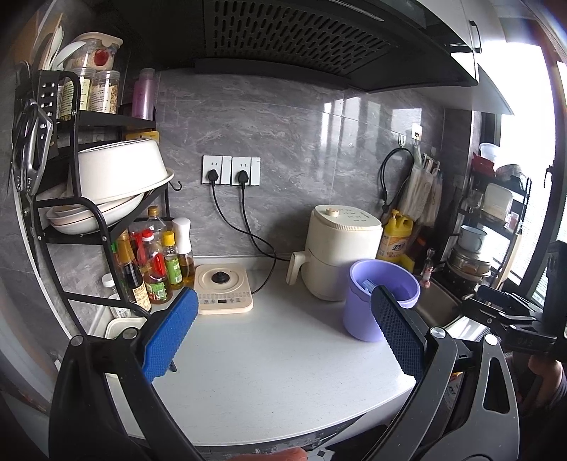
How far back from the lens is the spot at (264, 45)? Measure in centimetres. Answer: 38.6
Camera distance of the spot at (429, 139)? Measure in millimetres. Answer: 775
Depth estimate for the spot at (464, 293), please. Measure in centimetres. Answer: 62.8
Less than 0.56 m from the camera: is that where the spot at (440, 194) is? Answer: No
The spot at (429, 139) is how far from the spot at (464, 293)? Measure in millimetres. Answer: 692
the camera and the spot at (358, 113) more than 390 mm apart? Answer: Yes
